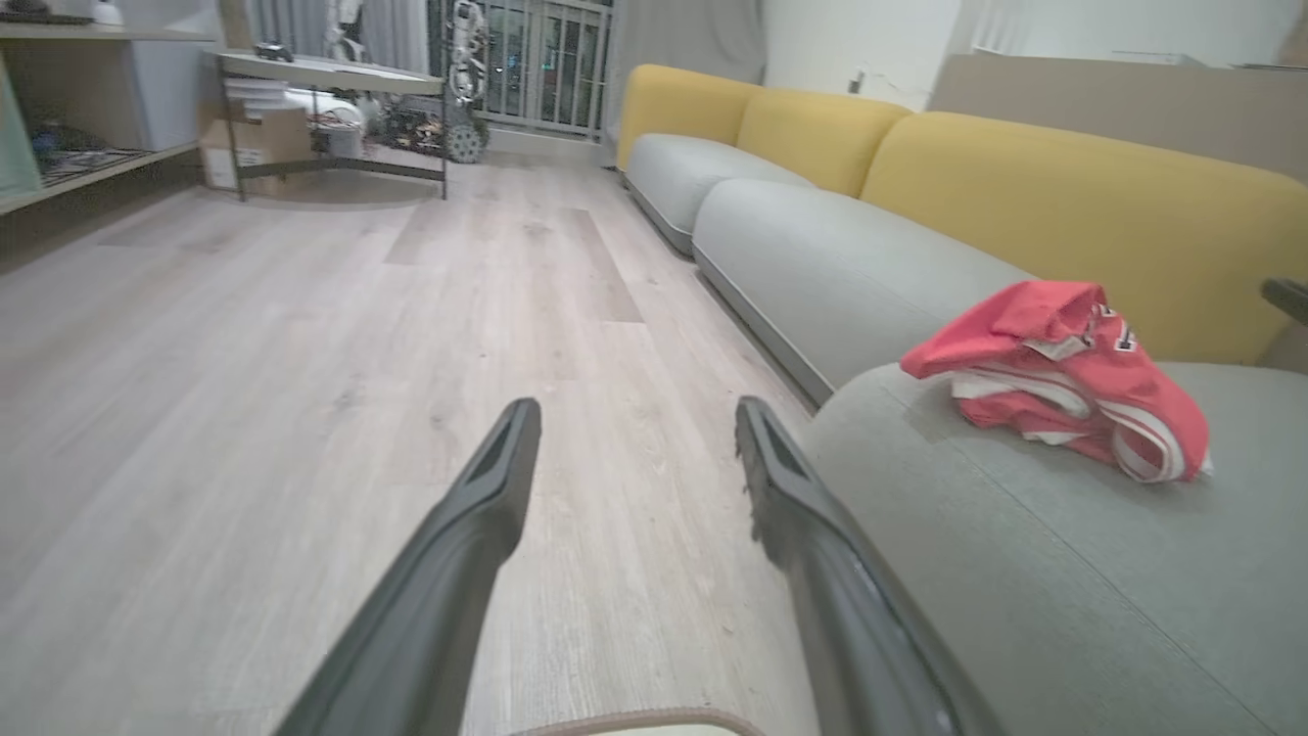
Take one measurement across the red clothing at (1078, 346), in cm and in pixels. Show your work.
Real span ≈ 15.1 cm
Edges: (1046, 442), (1099, 286)
Span in the image = sqrt((1099 - 1046)^2 + (442 - 286)^2) = 165 px
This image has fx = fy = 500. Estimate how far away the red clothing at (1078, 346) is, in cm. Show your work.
Depth = focal length * real span / span in the image = 500 * 15.1 / 165 = 45.8 cm
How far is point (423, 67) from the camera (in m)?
3.185
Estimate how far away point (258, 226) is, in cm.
157.1
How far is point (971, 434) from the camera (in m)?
0.490
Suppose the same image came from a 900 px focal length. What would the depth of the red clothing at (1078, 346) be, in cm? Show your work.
Depth = focal length * real span / span in the image = 900 * 15.1 / 165 = 82.4 cm
